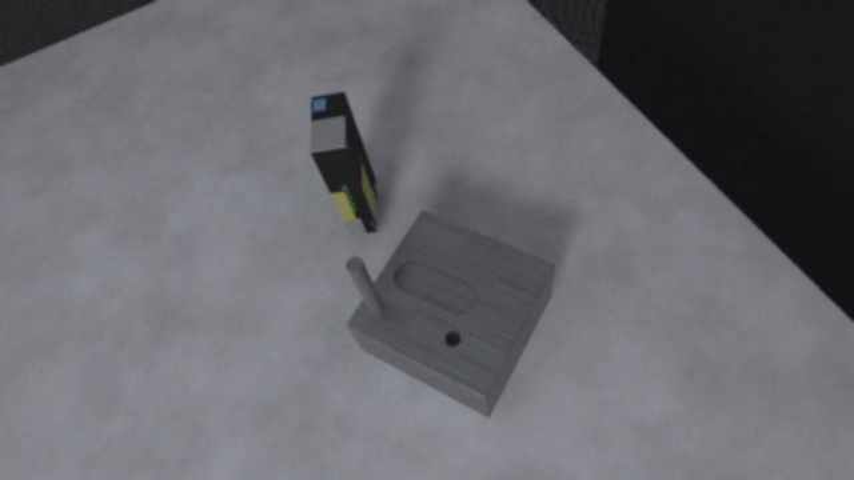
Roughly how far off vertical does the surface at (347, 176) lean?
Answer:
About 0°
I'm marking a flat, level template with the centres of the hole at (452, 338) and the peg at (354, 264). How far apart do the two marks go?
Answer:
About 5 cm
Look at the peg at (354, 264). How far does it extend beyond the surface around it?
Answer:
About 6 cm
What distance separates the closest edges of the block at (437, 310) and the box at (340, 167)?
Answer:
About 4 cm
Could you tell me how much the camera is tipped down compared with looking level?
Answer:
About 58°
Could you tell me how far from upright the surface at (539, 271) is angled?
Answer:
About 90°
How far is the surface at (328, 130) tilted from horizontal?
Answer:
About 0°
